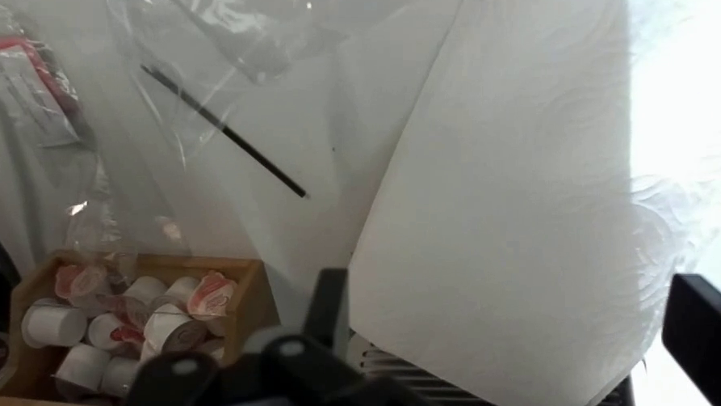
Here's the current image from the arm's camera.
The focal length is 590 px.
Prompt: Which one is closer up, the surface at 473,366 or the surface at 310,64?
(A) the surface at 473,366 (B) the surface at 310,64
Response: B

Prompt: Can you measure the surface at 163,329 to the surface at 714,237?
(A) 15.7 cm (B) 34.4 cm (C) 75.5 cm
Response: B

Prompt: If I'm looking through this camera, how far away is the surface at 1,200?
(A) 22.4 cm (B) 45.1 cm
Response: B

Prompt: Depth reading at the surface at 163,329?
(A) 39.2 cm (B) 25.6 cm (C) 16.8 cm (D) 11.0 cm
Response: A

Prompt: What's the z-distance of the surface at 290,405 from the camera?
(A) 10.8 cm (B) 2.4 cm (C) 5.1 cm
Response: A

